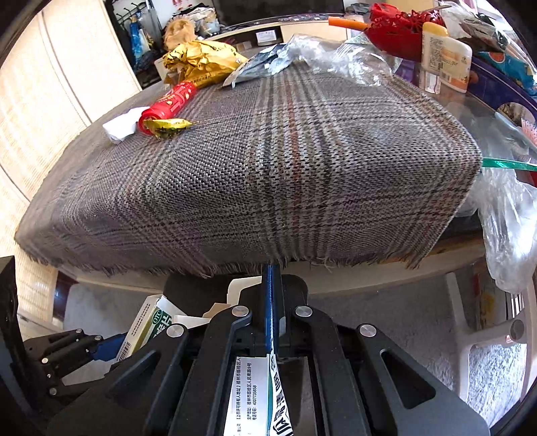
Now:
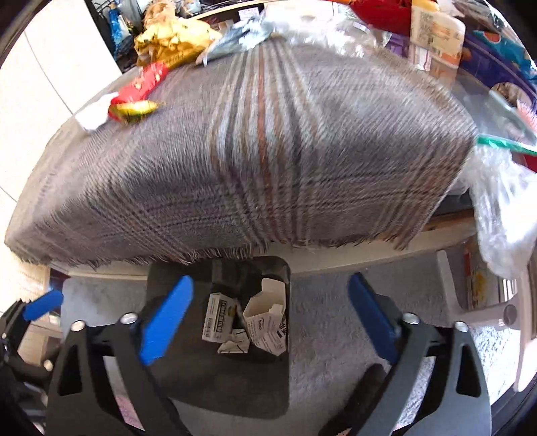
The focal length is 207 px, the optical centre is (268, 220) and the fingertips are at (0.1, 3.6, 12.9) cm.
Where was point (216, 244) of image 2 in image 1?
[238, 260]
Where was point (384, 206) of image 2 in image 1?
[399, 226]
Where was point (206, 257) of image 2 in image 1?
[226, 271]
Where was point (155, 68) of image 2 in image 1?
[184, 86]
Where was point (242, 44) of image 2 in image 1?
[267, 69]
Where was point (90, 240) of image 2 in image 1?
[110, 247]
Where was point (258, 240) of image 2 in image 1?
[279, 257]
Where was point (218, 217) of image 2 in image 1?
[246, 232]
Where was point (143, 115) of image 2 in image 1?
[177, 131]
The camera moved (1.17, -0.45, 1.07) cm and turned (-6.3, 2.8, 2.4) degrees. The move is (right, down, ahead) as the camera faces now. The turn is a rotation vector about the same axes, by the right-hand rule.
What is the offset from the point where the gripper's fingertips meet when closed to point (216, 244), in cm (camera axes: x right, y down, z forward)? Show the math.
Match in image 1: (238, 260)
Lens distortion: too large to triangulate
Depth by eye ≈ 19.4 cm
Right of the camera = (x - centre x) × depth / focal length = (216 - 268) × 19.4 / 207 = -4.9 cm
Down from the camera = (y - centre y) × depth / focal length = (244 - 220) × 19.4 / 207 = 2.2 cm
Offset = (right, down, depth) - fingertips = (-4.9, 2.2, 19.4) - (0.1, 3.6, 12.9) = (-5.0, -1.4, 6.5) cm
If I closed now, would that point be between the fingertips? no
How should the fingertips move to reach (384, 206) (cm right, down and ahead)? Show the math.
Match in image 1: (399, 226)
Lens distortion: too large to triangulate
Depth by eye ≈ 13.9 cm
Right of the camera ≈ 8.8 cm
Down from the camera ≈ -1.1 cm
Offset = (right, down, depth) - fingertips = (8.8, -1.1, 13.9) - (0.1, 3.6, 12.9) = (8.7, -4.7, 1.0) cm
If I closed now, would that point be between the fingertips? no
